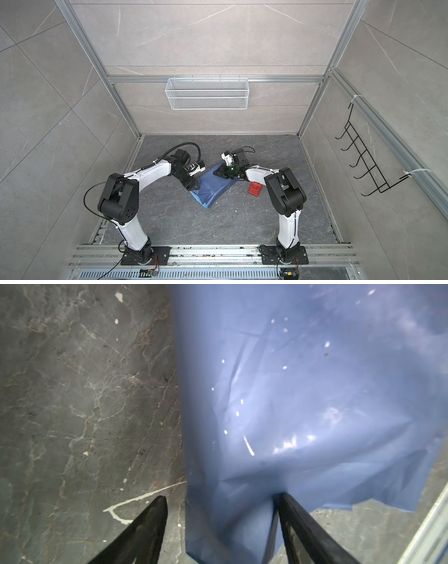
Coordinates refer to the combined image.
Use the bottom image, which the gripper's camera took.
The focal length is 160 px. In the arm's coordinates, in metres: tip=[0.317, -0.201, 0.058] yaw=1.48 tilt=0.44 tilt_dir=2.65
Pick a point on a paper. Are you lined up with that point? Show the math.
Paper: at (303, 393)
Going straight down, the gripper lands at: (214, 473)
Error right in the image ≈ 0.025 m
Error up in the image ≈ 0.061 m
Image right, in the arm's axes = (cos(yaw), sin(yaw)) = (cos(1.48), sin(1.48)) = (0.091, 0.996)
Image up, in the arm's axes = (-sin(yaw), cos(yaw)) = (-0.996, 0.091)
Move = error right × image right + error up × image up = 0.025 × (0.091, 0.996) + 0.061 × (-0.996, 0.091) = (-0.058, 0.030) m
New position = tip + move = (0.317, -0.201) + (-0.058, 0.030) = (0.259, -0.171) m
Length of the move = √((-0.058)² + 0.030²) = 0.065 m
Lined up (within 0.02 m)? 0.065 ≥ 0.02, so no
